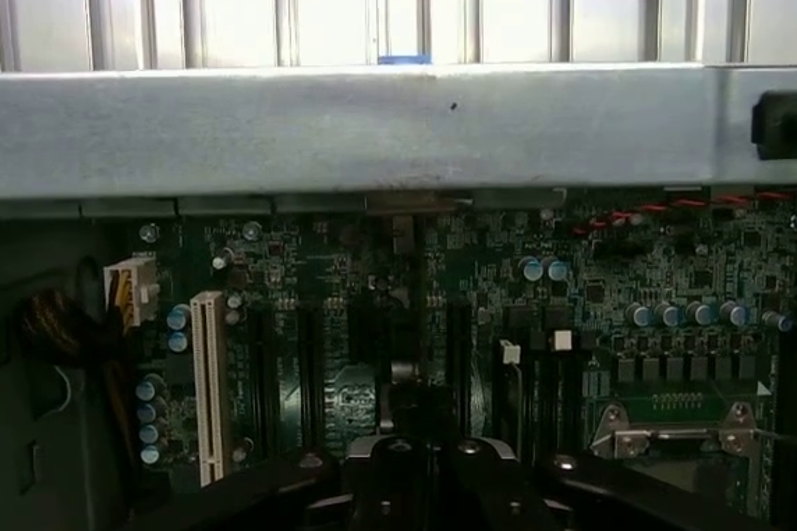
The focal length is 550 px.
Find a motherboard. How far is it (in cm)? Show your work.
Position in the image: (610, 322)
Edge pixels: (137, 346), (776, 353)
Size in the image = √((776 - 137)² + (353 - 346)²) = 639 px
Physical size ≈ 27.2 cm
Depth = focal length · physical size / size in the image = 550 · 27.2 / 639 = 23.4 cm
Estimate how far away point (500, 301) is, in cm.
22.8
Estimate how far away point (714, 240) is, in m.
0.229
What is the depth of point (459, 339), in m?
0.226
